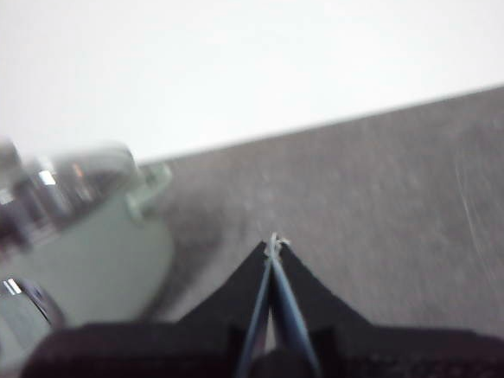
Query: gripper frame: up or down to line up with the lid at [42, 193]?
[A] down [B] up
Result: A
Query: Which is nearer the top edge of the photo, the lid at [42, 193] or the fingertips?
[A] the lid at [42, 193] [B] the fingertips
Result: A
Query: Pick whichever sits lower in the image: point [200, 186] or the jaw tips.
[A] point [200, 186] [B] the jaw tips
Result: B
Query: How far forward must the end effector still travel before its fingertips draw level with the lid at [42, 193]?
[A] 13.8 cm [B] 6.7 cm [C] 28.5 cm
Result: C
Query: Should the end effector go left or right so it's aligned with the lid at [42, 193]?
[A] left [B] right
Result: A
